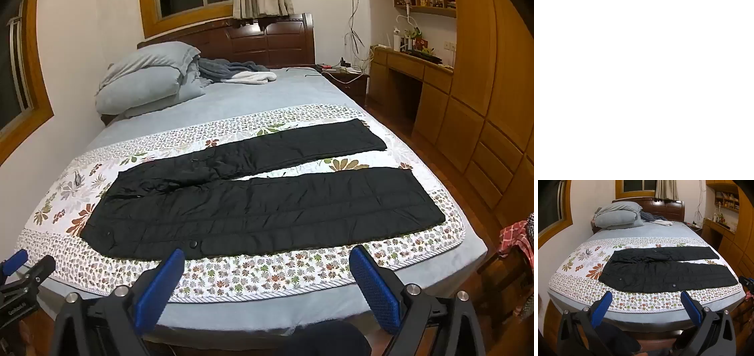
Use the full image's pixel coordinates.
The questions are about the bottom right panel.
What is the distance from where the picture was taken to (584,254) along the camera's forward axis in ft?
2.10

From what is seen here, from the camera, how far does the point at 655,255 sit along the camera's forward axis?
57.9cm

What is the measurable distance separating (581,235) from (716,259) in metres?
2.26

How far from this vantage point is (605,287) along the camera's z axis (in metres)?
0.39

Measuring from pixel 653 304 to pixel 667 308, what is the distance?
0.206 feet

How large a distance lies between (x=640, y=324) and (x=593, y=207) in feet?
8.20

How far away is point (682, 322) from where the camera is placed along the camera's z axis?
28.4 centimetres

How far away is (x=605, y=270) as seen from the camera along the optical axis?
46.0cm

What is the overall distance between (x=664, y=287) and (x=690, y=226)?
6.486 ft

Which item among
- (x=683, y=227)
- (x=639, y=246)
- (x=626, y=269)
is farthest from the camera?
(x=683, y=227)

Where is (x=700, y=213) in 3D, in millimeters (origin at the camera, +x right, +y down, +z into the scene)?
(1560, -1614, 1615)

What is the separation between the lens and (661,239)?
859 millimetres

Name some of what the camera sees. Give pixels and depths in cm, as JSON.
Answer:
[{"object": "black pants", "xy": [659, 275], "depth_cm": 44.7}, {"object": "quilt", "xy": [578, 263], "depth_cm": 51.8}]

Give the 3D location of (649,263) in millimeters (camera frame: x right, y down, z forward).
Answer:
(17, -37, 526)

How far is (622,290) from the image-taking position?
378mm

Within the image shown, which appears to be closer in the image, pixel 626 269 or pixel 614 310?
pixel 614 310

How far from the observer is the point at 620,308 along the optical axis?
1.046ft

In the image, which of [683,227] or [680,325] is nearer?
[680,325]
